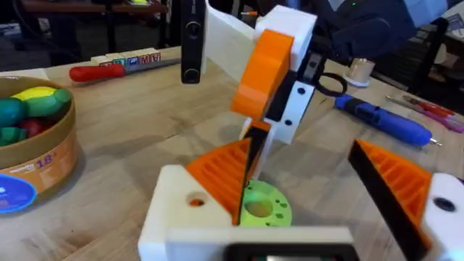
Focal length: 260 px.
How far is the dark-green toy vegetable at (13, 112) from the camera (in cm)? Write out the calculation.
Real size ≈ 2.8 cm
Edges: (13, 98), (13, 125)
Size in pixels = 125 − 98 = 27 px
Depth = focal length × real size / size in pixels = 260 × 2.8 / 27 = 27.0 cm
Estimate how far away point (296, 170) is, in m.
0.432
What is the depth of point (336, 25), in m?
0.295
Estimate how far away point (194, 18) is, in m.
0.297
